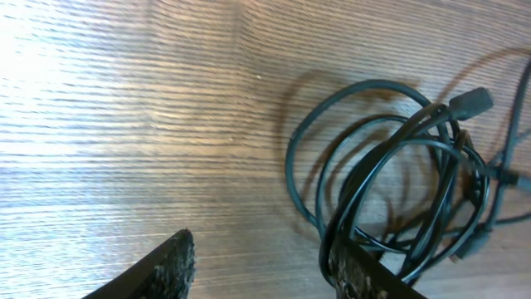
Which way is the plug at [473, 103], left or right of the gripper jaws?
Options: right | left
right
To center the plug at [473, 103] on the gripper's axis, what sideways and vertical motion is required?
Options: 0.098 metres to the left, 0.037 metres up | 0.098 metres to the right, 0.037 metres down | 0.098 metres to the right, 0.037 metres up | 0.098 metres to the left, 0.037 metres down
0.098 metres to the right, 0.037 metres up
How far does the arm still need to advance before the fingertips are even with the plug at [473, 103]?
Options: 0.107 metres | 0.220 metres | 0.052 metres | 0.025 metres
0.052 metres
